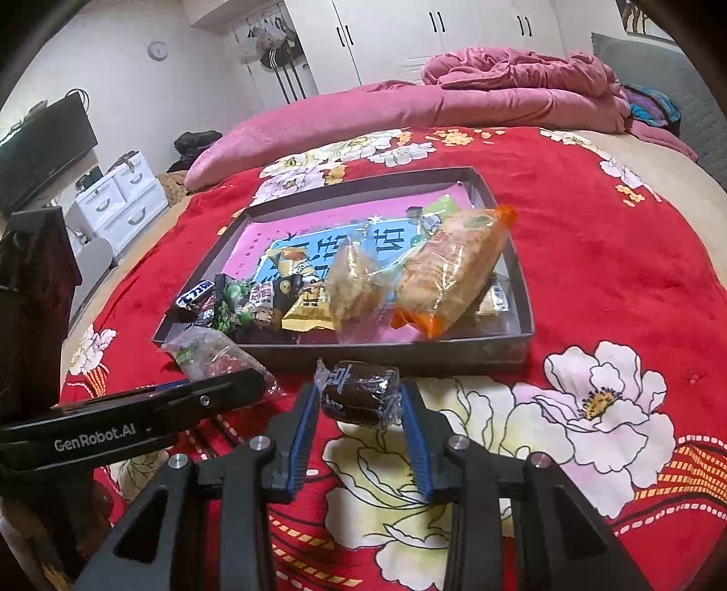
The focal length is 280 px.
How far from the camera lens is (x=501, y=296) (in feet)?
0.48

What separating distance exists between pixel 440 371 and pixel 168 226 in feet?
2.40

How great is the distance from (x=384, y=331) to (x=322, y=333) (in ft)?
0.14

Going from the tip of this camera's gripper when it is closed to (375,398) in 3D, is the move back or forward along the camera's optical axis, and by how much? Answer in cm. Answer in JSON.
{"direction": "back", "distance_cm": 2.4}

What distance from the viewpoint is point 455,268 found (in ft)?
0.45

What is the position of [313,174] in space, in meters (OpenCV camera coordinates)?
(-0.074, -0.224, 0.390)

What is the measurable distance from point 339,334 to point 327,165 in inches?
13.39

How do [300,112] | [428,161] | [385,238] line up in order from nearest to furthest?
[385,238] < [428,161] < [300,112]

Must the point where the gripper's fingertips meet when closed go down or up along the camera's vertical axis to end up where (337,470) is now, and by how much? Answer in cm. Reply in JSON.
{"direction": "down", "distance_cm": 4.5}

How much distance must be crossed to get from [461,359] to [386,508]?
0.287 ft

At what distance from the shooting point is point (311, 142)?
541 millimetres

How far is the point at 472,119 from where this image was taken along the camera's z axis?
483 mm

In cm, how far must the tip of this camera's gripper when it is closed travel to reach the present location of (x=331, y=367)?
4.2

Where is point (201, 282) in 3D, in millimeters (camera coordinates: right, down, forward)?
(-163, -36, 251)

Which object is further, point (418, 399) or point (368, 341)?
point (368, 341)

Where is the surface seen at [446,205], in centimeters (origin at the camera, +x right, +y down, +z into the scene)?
(6.6, -8.7, 19.6)

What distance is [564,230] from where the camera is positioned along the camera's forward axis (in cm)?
19.5

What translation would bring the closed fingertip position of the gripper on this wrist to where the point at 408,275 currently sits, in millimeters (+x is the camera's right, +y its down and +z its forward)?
(25, -60, 20)

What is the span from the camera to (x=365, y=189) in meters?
0.31

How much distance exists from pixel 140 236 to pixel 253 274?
1.46 m

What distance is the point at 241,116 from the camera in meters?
2.25

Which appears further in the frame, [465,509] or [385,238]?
[385,238]

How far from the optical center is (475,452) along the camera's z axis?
0.07 m

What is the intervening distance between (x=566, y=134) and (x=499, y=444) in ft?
1.78

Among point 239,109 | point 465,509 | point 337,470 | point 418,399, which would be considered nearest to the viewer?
point 465,509

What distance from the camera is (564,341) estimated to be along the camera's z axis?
0.14 m
